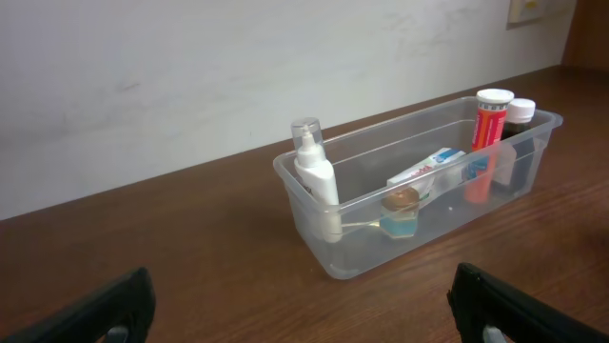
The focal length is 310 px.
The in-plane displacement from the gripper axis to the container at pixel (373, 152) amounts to 9.1 centimeters to the right and 8.6 centimeters down.
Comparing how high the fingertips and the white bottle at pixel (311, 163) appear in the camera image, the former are lower.
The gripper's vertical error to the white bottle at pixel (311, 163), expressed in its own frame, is 6.0 centimeters down.
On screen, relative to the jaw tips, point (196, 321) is lower.
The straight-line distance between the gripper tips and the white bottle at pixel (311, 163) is 22.8 centimeters.
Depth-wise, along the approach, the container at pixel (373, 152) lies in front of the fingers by 31.1 centimeters.
